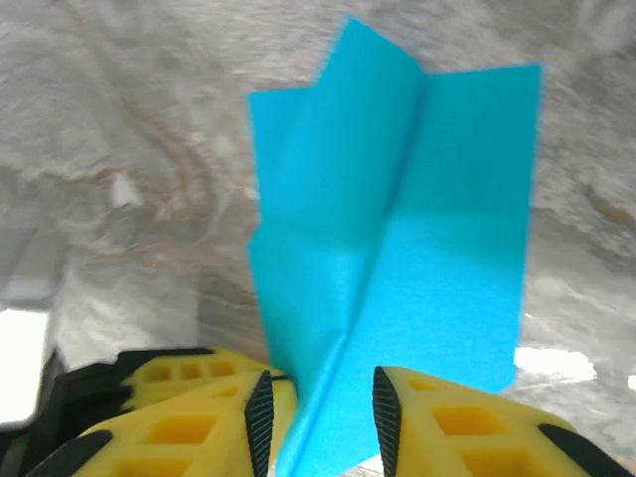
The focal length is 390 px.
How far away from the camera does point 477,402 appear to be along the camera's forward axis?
2.79 inches

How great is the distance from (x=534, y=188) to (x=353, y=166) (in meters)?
0.055

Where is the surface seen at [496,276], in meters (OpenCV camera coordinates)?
(0.055, 0.012, 0.120)

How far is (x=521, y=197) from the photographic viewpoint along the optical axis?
111mm

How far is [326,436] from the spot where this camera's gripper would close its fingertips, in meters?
0.089

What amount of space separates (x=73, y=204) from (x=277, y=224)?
0.134 metres

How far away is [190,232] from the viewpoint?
0.577ft

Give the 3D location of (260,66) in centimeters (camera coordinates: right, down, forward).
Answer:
(-2.1, -6.2, 13.8)

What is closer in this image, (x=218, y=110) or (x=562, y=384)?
(x=562, y=384)

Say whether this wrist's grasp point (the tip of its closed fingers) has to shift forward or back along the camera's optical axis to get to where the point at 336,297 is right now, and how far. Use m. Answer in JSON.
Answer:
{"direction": "forward", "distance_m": 0.051}

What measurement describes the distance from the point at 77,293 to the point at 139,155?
4.39 inches

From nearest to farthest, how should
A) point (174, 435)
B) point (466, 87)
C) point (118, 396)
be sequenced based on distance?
1. point (174, 435)
2. point (466, 87)
3. point (118, 396)

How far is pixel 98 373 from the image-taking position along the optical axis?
144mm

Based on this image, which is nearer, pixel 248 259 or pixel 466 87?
pixel 466 87

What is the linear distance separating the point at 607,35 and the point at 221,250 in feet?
0.483

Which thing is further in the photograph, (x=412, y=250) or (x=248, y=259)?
(x=248, y=259)

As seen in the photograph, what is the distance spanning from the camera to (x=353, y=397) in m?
0.156

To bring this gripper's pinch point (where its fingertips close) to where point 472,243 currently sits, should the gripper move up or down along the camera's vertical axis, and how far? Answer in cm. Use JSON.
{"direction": "up", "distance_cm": 3.4}

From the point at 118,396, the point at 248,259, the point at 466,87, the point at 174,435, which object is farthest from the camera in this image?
the point at 248,259

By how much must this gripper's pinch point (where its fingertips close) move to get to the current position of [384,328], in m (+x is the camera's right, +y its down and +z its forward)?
(0.023, -0.003, 0.049)

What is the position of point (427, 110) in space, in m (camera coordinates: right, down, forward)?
(0.033, -0.039, 0.117)

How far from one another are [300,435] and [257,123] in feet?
0.430

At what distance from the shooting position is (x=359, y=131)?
128 mm

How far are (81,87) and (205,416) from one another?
18.0 cm

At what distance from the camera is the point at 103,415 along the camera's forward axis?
0.132 m

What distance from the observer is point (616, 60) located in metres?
0.094

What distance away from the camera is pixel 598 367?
0.113 metres
